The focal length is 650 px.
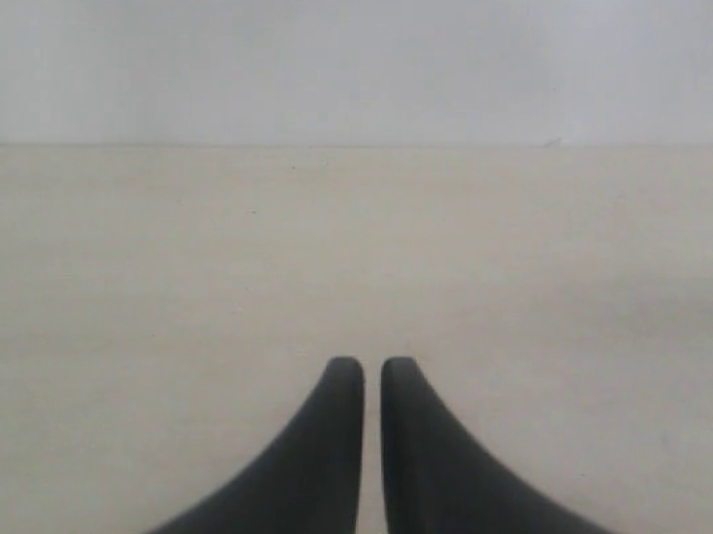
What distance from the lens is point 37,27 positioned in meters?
0.52

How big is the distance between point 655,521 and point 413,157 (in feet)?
1.30

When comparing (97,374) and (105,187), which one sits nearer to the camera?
(97,374)

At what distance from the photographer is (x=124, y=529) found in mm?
292

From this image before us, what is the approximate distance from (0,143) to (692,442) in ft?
1.87

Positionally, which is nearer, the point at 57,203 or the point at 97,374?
the point at 97,374

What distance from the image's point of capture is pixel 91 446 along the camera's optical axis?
32.6 centimetres

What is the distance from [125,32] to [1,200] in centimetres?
16.2

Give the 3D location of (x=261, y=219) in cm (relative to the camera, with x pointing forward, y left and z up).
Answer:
(51.4, 7.4, 3.8)

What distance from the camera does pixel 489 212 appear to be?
1.809 feet

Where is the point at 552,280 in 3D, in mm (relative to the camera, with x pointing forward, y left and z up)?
(476, -143, -10)

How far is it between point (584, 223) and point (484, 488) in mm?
513

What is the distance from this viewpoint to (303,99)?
58.6 cm

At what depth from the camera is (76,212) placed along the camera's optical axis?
1.640 ft

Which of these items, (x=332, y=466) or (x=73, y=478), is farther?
(x=73, y=478)

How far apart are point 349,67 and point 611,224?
26.3 centimetres

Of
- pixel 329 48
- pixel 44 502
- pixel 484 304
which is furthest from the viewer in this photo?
pixel 329 48

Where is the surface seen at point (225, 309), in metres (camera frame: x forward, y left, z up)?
(0.419, 0.083, -0.027)

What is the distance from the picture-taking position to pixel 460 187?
1.922 feet

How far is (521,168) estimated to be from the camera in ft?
2.06

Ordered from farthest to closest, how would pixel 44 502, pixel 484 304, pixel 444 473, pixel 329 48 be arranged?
pixel 329 48
pixel 484 304
pixel 44 502
pixel 444 473

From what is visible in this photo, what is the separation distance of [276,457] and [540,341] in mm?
362

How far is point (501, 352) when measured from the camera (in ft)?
1.33
